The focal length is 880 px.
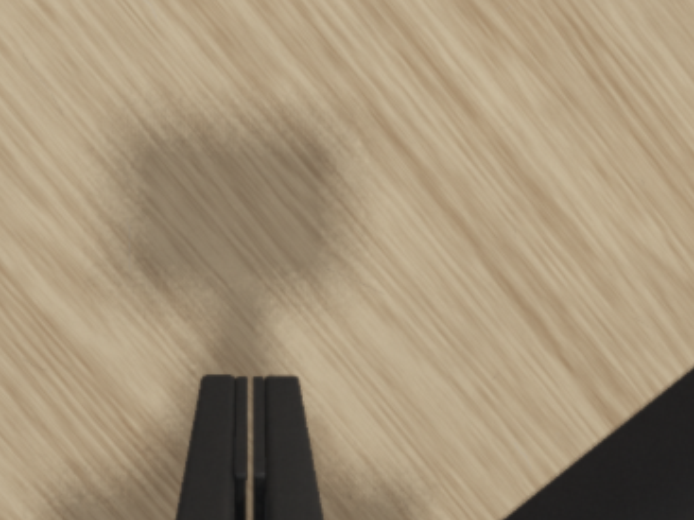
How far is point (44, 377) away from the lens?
9.65 inches

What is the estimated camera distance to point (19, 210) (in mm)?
238

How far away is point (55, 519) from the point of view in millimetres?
251

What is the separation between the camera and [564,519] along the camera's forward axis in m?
0.307

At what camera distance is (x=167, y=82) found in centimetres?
23.8

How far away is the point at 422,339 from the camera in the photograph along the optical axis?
25.7cm

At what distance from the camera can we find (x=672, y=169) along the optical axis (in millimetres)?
259

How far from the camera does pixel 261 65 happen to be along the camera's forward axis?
24.1cm
